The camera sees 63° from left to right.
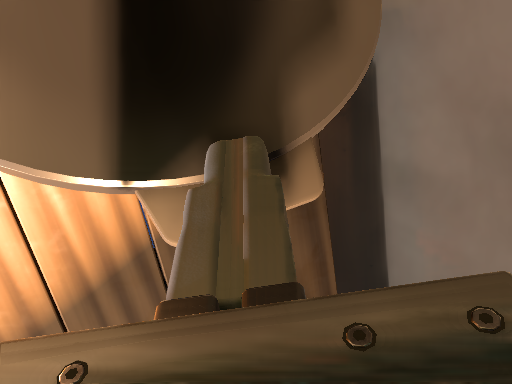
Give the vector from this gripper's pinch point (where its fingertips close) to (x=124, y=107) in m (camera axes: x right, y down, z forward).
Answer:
(-0.046, -0.025, 0.007)

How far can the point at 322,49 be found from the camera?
0.631 ft

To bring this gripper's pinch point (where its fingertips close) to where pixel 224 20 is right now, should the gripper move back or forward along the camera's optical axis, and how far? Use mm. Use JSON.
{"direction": "forward", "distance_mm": 32}

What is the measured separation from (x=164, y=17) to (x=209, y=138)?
60 millimetres

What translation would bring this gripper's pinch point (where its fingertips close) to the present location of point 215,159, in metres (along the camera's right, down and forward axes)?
(-0.008, -0.003, -0.020)

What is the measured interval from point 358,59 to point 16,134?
0.486ft

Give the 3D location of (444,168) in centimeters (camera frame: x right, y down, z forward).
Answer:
(28.4, -3.5, 62.4)

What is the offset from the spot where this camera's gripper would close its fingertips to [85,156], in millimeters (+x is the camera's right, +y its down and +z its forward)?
(-57, -5, -3)

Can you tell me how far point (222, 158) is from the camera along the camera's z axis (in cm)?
13.3

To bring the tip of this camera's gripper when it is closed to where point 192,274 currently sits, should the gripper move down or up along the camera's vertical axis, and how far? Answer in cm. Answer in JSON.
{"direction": "down", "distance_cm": 2.5}

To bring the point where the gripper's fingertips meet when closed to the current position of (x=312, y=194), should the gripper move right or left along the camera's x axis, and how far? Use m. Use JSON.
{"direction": "right", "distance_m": 0.028}

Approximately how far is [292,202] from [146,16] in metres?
0.10

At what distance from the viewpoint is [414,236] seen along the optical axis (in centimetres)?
73.7

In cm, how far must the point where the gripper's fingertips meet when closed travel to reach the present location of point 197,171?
1.8

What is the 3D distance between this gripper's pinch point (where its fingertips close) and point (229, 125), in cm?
2.5

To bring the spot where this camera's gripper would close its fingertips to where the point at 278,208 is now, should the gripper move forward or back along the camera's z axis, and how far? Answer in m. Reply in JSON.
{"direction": "back", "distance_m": 0.047}

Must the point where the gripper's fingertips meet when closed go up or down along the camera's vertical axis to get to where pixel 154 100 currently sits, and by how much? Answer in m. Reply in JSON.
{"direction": "up", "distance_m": 0.029}

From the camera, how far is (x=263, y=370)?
0.189ft

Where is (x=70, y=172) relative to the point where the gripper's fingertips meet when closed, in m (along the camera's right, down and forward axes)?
(-0.061, 0.001, -0.006)

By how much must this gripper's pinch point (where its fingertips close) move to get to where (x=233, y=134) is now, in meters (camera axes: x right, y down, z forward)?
(-0.004, -0.016, 0.014)
